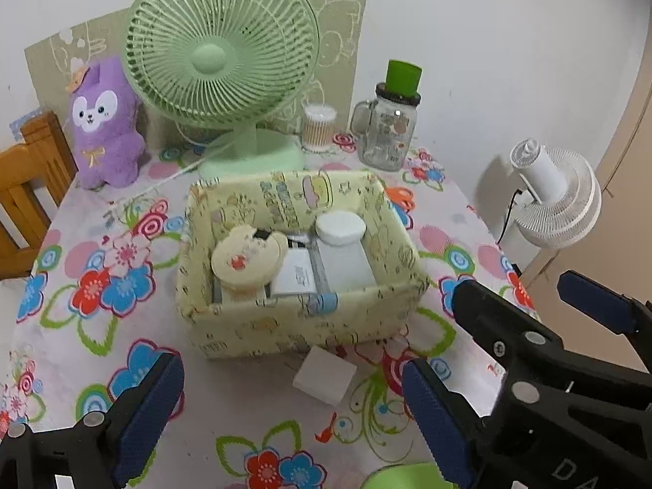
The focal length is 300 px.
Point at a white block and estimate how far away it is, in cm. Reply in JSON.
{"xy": [324, 376], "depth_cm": 25.3}
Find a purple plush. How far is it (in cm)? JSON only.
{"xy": [104, 105], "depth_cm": 34.8}
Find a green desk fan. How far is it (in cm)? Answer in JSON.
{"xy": [222, 40], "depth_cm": 21.8}
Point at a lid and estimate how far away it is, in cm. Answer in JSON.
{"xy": [403, 76], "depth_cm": 34.9}
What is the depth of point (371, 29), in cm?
39.1
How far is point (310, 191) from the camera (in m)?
0.32
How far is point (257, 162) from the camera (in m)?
0.44
